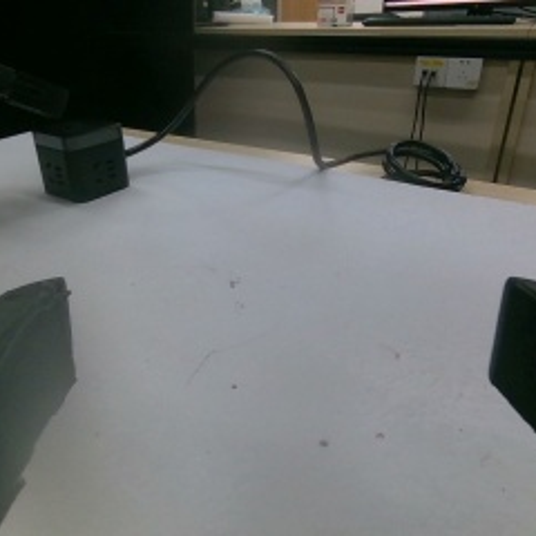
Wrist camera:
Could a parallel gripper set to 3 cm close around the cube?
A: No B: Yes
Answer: A: No
